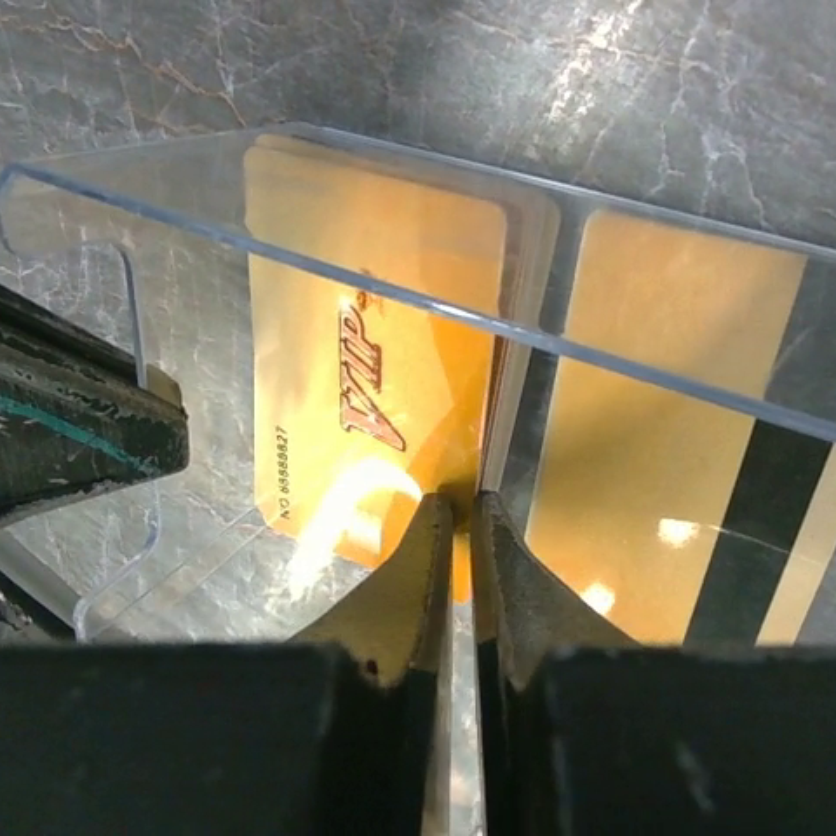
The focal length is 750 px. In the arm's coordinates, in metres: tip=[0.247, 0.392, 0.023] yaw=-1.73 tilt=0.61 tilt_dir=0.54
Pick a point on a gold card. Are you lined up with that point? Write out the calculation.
Gold card: pixel (370, 366)
Where the gripper would land, going straight down: (486, 483)
Gap right in the image ≈ -0.020 m
Gap up in the image ≈ 0.026 m
Image right, in the arm's axes = (cos(yaw), sin(yaw)) = (cos(-1.73), sin(-1.73)) = (-0.159, -0.987)
Image up, in the arm's axes = (-sin(yaw), cos(yaw)) = (0.987, -0.159)
Move = gap right × image right + gap up × image up = -0.020 × (-0.159, -0.987) + 0.026 × (0.987, -0.159) = (0.029, 0.016) m
Target = tip + move = (0.247, 0.392) + (0.029, 0.016) = (0.276, 0.408) m
Length of the move = √(0.029² + 0.016²) = 0.033 m
Lined up (within 0.02 m)? 0.033 ≥ 0.02, so no
